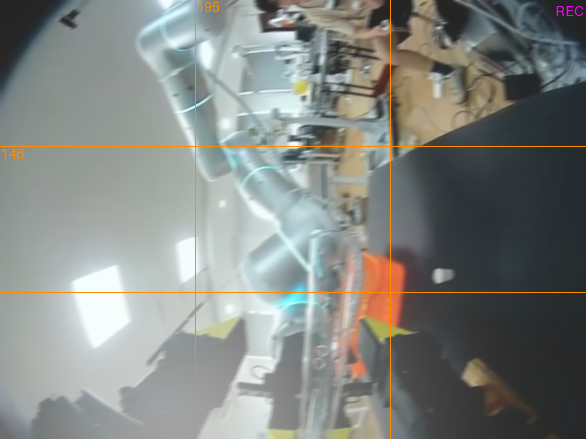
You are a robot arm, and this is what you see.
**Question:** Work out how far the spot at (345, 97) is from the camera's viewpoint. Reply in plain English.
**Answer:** The spot at (345, 97) sits 3.71 meters from the camera.

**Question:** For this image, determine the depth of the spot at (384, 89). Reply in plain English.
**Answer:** By my estimate, the spot at (384, 89) is 1.99 meters from the camera.

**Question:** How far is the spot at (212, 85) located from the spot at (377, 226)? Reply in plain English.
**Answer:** The actual distance between the spot at (212, 85) and the spot at (377, 226) is close to 4.23 meters.

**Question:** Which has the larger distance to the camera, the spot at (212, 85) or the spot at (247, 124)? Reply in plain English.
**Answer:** Ranking the spot at (212, 85) and the spot at (247, 124) by depth, the farther comes out as the spot at (247, 124).

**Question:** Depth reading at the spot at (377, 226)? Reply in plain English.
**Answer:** The spot at (377, 226) lies at roughly 0.57 meters from the camera.

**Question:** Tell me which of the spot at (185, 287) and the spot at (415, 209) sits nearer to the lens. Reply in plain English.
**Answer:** Of the spot at (185, 287) and the spot at (415, 209), nearest the camera position is the spot at (415, 209).

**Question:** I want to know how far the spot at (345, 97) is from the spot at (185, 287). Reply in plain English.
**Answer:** The vector from the spot at (345, 97) to the spot at (185, 287) has a length of 4.39 meters.

